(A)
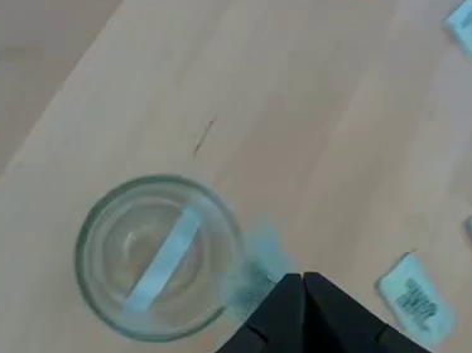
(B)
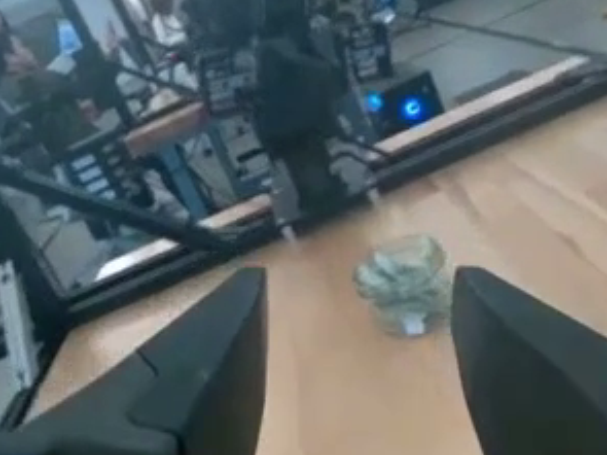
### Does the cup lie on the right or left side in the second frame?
Right.

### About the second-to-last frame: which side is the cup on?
Left.

